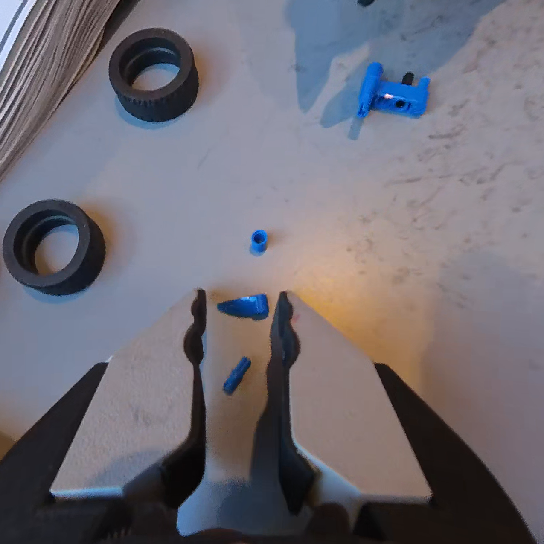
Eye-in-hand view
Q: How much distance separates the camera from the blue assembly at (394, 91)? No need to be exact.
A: Roughly 18 cm
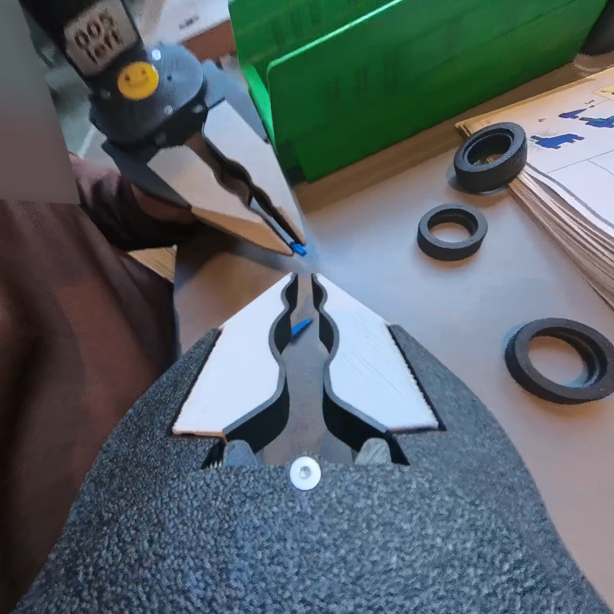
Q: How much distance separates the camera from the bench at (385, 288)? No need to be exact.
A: Roughly 19 cm
